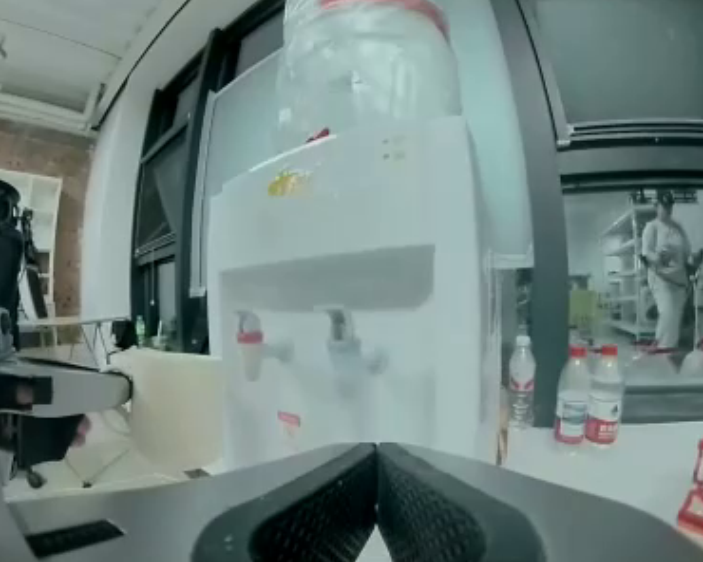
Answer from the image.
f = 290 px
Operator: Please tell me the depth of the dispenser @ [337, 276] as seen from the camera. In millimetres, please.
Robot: 257 mm.
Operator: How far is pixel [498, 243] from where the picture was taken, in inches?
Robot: Its depth is about 28.0 in.
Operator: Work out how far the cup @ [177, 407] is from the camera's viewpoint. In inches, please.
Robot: I'd estimate 8.4 in.
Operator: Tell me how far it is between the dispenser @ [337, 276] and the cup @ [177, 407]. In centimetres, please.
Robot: They're about 18.0 cm apart.
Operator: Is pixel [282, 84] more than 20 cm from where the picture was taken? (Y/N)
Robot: Y
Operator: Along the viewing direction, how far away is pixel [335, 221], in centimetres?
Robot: The camera is 22.6 cm from pixel [335, 221].
